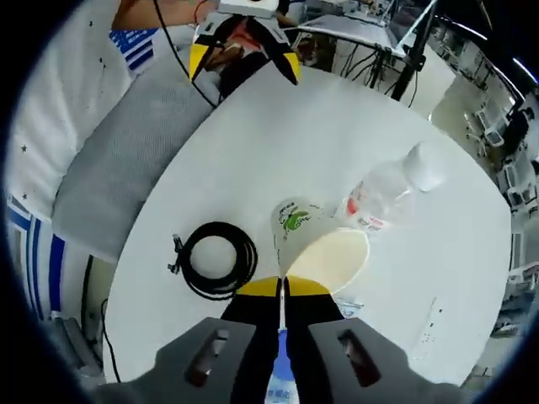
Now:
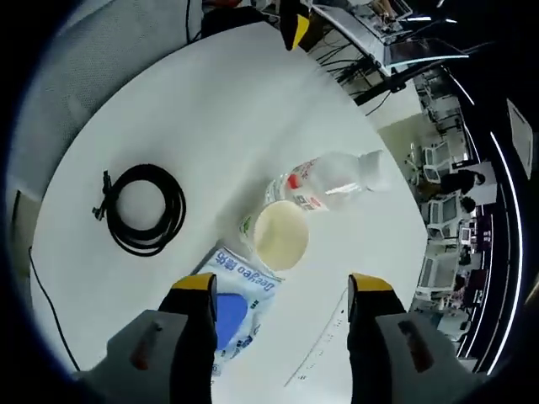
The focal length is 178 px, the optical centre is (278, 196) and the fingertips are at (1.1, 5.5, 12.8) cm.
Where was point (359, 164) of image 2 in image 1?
[403, 169]
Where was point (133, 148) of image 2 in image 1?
[196, 210]
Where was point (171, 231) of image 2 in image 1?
[246, 274]
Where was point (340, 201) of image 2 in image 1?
[400, 212]
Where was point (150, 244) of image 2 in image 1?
[228, 289]
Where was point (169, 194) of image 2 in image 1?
[238, 242]
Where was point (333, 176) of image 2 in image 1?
[388, 187]
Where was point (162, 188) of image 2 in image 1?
[231, 239]
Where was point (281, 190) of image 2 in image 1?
[344, 217]
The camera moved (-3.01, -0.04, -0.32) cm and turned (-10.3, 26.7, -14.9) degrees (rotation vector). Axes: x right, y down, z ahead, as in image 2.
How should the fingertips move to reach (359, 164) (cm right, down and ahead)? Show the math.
Same point in image 1: (403, 169)
Lens distortion: too large to triangulate
Depth ≈ 13.5 cm
Right of the camera ≈ 6.6 cm
Down from the camera ≈ -2.6 cm
From the fingertips = (right, down, depth) − fingertips = (6.6, -2.6, 13.5) − (1.1, 5.5, 12.8) = (5.5, -8.1, 0.7) cm
Between the fingers? no
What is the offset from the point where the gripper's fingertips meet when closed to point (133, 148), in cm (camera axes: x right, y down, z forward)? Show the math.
Same point in image 1: (196, 210)
Lens distortion: too large to triangulate
Depth ≈ 17.3 cm
Right of the camera ≈ -19.6 cm
Down from the camera ≈ -6.4 cm
From the fingertips = (right, down, depth) − fingertips = (-19.6, -6.4, 17.3) − (1.1, 5.5, 12.8) = (-20.7, -11.9, 4.5) cm
Between the fingers? no
